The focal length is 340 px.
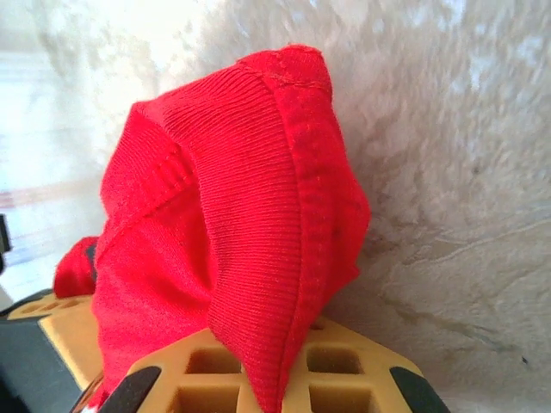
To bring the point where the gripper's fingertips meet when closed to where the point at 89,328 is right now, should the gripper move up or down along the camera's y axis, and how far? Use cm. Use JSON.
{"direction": "down", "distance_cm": 2.1}

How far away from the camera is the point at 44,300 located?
0.555 feet

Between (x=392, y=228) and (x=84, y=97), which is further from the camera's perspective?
(x=84, y=97)

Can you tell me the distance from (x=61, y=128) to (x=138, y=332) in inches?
9.15

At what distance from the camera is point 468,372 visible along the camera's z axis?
0.251ft

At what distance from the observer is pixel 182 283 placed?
80 mm

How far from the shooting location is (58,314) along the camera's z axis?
14.5 cm

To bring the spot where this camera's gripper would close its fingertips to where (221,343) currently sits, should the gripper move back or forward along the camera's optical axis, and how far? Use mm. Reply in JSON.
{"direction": "back", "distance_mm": 22}

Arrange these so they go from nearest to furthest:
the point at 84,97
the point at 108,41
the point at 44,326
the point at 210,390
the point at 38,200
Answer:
the point at 210,390, the point at 44,326, the point at 108,41, the point at 84,97, the point at 38,200

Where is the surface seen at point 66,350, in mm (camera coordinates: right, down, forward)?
(-87, 62, 142)

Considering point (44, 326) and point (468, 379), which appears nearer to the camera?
point (468, 379)

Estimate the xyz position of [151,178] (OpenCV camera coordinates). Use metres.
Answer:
(-0.029, -0.006, 0.080)

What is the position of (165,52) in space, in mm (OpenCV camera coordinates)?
(-42, -60, 132)

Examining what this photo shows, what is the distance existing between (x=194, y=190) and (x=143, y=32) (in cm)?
10.2

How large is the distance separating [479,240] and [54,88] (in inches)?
11.38

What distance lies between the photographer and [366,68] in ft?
0.250

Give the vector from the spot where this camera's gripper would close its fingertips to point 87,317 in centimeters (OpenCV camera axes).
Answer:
(-8.3, 1.6, 5.5)

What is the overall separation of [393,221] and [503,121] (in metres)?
0.030

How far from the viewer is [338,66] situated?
8.1 cm

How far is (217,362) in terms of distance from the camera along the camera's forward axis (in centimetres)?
7.3

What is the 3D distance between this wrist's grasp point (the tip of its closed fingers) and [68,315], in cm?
10.4

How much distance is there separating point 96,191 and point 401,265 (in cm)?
21.9

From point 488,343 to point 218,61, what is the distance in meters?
0.108

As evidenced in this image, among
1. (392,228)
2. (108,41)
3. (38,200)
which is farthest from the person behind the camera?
(38,200)

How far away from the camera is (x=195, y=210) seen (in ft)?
0.251

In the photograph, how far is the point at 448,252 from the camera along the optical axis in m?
0.073

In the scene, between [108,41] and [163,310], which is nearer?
[163,310]
